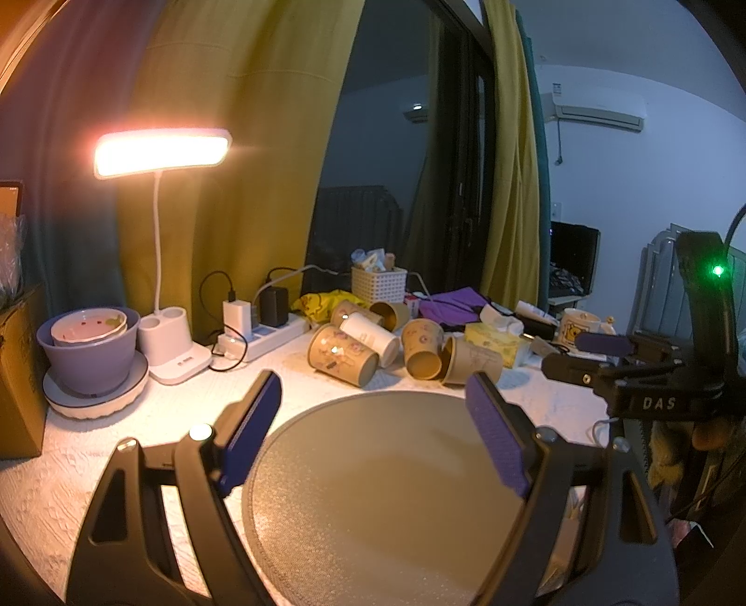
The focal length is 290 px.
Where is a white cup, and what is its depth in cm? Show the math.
Location: (371, 333)
Edge pixels: (350, 314), (396, 358)
Size in pixels = √((396 - 350)² + (358 - 314)²) = 64 px
Real size ≈ 10.1 cm
Depth = focal length · real size / size in pixels = 290 · 10.1 / 64 = 45.8 cm
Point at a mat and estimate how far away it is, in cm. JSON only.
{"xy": [387, 494], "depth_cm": 20.2}
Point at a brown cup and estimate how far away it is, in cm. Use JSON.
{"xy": [345, 355], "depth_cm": 37.1}
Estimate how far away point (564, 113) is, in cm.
150.3
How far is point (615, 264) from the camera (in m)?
1.489
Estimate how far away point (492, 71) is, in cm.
102.1
